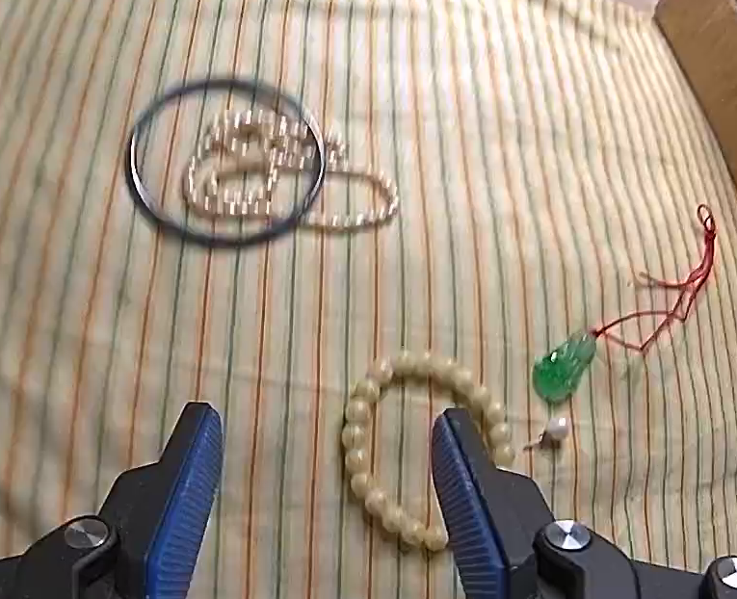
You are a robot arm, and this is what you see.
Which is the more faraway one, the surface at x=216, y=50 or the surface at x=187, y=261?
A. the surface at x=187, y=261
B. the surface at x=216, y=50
B
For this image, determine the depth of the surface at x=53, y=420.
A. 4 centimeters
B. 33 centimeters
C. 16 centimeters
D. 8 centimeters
C
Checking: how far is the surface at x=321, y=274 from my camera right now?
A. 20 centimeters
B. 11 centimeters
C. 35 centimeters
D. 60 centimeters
A
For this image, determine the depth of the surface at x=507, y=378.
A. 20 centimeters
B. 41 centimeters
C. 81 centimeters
A
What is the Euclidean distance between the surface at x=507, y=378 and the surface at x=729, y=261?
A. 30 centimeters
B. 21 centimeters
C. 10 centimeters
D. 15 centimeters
D
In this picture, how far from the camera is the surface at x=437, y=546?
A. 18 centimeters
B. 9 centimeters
A
